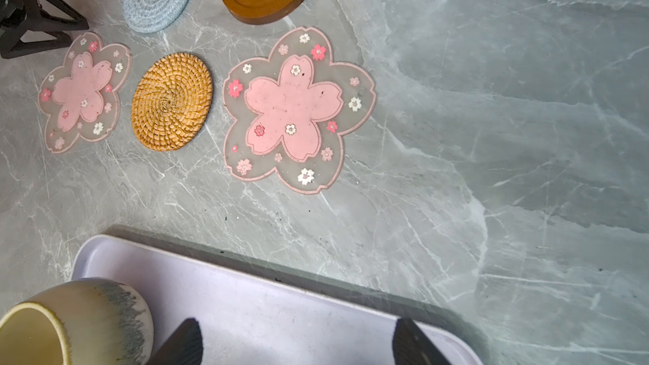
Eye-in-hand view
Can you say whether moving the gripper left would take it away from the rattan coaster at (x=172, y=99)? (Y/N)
N.
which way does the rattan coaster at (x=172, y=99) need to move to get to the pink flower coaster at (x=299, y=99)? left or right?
Right.
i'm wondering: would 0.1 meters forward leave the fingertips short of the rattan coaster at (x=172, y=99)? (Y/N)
Y.
